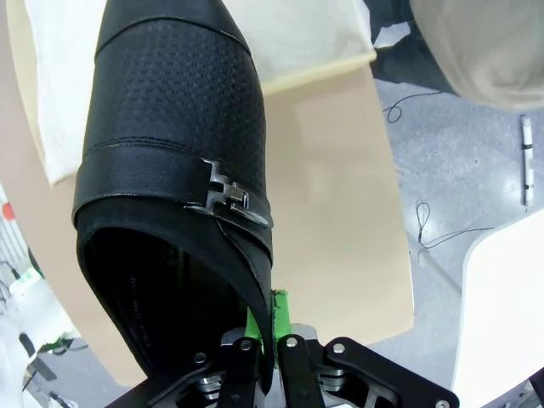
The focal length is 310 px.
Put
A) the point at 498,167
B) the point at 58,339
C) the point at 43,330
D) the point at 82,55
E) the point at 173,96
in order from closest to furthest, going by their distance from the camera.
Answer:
1. the point at 173,96
2. the point at 82,55
3. the point at 43,330
4. the point at 58,339
5. the point at 498,167

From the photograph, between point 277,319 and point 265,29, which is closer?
point 277,319

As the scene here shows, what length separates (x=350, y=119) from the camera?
35.9 centimetres

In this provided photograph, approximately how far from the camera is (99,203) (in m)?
0.089

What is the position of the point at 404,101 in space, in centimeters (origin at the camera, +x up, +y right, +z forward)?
(46.9, 55.3, 115.0)

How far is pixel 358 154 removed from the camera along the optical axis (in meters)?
0.373

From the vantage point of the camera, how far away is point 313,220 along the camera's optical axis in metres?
0.401

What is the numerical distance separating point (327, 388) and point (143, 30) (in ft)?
0.530

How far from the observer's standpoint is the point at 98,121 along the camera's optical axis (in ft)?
0.344

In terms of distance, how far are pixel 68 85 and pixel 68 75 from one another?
0.016 metres

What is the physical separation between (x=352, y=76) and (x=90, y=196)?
1.108ft

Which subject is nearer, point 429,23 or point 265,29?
point 265,29

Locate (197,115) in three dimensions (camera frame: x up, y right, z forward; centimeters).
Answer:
(3.7, -2.8, 11.0)

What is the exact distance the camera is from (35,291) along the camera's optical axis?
0.541 meters

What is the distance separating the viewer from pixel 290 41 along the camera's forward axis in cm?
32.8

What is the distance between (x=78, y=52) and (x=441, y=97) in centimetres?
133.4

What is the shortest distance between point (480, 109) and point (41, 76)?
157.3cm

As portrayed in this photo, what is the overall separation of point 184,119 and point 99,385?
8.321 feet

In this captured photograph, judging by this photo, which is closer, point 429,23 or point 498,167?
point 429,23

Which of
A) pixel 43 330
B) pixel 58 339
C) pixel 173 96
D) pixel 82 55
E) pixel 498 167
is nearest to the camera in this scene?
pixel 173 96

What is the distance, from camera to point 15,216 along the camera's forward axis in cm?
40.6

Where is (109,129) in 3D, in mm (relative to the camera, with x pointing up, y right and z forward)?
(31, -60, 101)

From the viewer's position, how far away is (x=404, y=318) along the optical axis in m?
0.457
